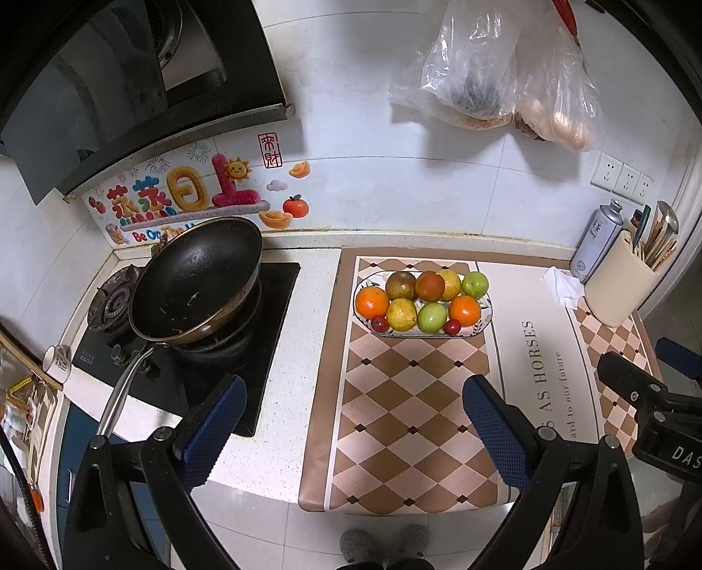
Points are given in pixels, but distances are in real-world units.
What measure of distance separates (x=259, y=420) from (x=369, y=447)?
0.187m

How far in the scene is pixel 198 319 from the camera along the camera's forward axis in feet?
1.543

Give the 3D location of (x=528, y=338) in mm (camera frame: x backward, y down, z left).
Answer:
(-459, 83, -354)

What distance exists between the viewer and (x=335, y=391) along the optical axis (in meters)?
0.429

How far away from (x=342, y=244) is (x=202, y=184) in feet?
1.255

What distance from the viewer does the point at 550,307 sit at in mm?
499

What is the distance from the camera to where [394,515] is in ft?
0.998

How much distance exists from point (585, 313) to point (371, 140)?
2.066ft

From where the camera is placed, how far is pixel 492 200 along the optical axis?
51.2cm

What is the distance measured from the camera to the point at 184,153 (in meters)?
0.461

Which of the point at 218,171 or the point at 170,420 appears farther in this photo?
the point at 218,171

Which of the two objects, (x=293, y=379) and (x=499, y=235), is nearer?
(x=293, y=379)

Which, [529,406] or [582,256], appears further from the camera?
[582,256]

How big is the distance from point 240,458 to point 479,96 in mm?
658

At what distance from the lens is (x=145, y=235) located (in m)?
0.670

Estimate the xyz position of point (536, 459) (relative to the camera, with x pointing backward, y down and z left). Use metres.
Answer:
(-0.056, 0.049, -0.055)

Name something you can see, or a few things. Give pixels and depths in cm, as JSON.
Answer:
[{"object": "wok", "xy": [198, 281], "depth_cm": 52.4}, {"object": "counter", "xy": [285, 351], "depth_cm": 48.5}]

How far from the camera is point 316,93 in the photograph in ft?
1.229
